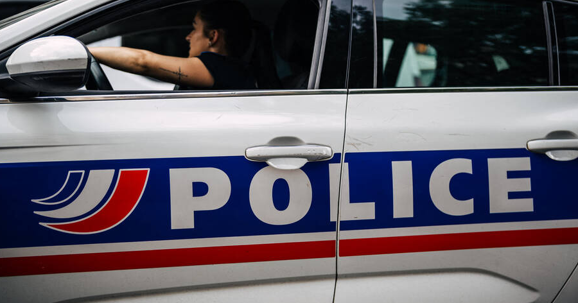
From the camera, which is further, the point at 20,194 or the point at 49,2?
the point at 49,2

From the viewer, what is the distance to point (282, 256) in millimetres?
1706

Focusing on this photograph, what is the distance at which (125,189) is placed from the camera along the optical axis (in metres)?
1.67

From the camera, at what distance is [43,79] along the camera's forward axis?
1.64 m

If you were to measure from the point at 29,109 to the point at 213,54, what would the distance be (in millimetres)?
747

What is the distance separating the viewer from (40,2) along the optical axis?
3943 mm

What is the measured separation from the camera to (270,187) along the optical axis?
1.69 meters

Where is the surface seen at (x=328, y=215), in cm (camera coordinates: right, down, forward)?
(12, 20, 170)

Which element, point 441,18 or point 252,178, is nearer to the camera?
point 252,178

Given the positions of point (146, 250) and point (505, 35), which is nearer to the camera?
point (146, 250)

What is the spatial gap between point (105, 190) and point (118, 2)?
60 cm

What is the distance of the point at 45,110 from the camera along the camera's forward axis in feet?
5.59

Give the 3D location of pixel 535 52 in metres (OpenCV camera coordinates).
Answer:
(0.87, -0.35, 1.93)

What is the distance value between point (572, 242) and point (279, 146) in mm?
1000

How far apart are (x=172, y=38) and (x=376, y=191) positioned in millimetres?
2096

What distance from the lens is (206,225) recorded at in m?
1.69

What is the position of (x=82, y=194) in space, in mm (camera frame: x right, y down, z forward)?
(-607, 127, 1661)

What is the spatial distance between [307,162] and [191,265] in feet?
1.53

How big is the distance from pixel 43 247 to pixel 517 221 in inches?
57.1

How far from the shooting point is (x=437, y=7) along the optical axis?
198 centimetres

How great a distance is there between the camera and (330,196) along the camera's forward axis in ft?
5.59
